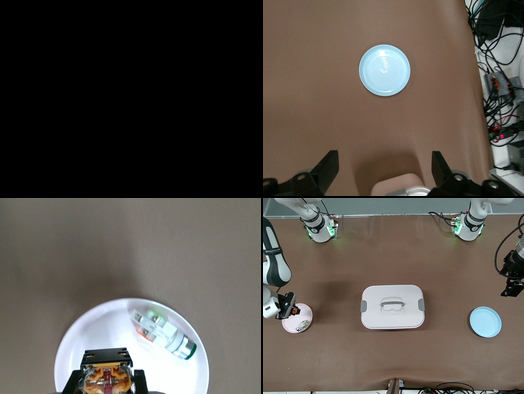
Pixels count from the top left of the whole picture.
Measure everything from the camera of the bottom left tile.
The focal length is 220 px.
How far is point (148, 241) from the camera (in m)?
0.272
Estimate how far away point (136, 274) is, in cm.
27.4
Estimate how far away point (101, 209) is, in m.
0.270
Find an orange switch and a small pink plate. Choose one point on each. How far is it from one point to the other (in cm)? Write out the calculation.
Orange switch: pixel (107, 377), depth ≈ 14.3 cm
Small pink plate: pixel (88, 337), depth ≈ 27.4 cm
Gap in the image plane ≈ 3.3 cm
Depth gap = 27.4 - 14.3 = 13.1 cm
Straight-line distance = sqrt(gap in the image plane^2 + depth gap^2) = sqrt(3.3^2 + 13.1^2) = 13.5 cm
